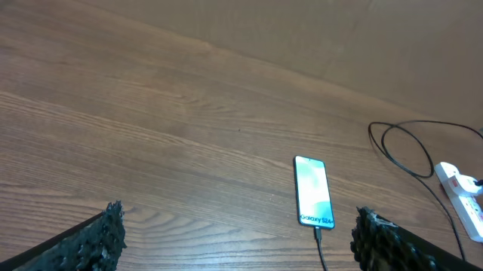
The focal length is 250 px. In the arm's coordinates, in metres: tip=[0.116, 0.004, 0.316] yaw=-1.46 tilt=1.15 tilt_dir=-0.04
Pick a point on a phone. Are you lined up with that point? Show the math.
Phone: pixel (315, 214)
Spot straight below the gripper: below the picture
Offset right in the picture ≈ 0.260 m
Offset up in the picture ≈ 0.145 m
Picture right, in the arm's axes = (cos(yaw), sin(yaw)) = (cos(-1.46), sin(-1.46)) = (0.111, -0.994)
Picture up, in the arm's axes = (-sin(yaw), cos(yaw)) = (0.994, 0.111)
Move = offset right × picture right + offset up × picture up = 0.260 × (0.111, -0.994) + 0.145 × (0.994, 0.111) = (0.173, -0.242) m
Target = tip + move = (0.116, 0.004) + (0.173, -0.242) = (0.289, -0.238) m
Length of the move = √(0.173² + (-0.242)²) = 0.297 m
Lined up (within 0.02 m)? 0.297 ≥ 0.02, so no
